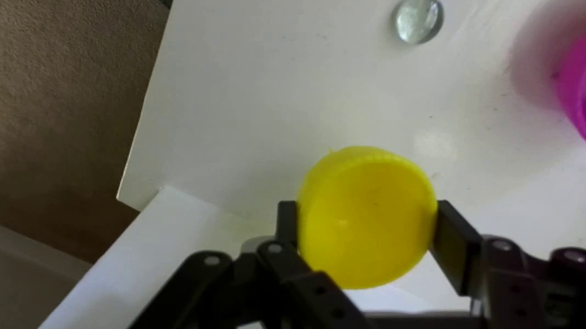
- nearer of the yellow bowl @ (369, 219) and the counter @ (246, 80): yellow bowl
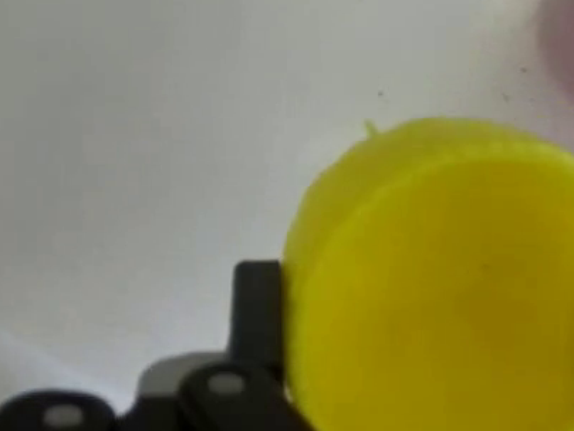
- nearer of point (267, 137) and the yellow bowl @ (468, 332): yellow bowl @ (468, 332)
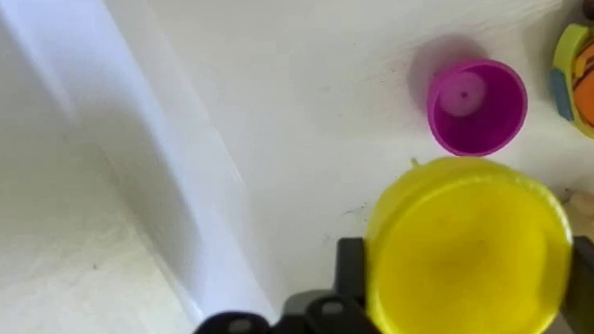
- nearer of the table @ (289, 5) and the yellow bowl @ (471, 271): yellow bowl
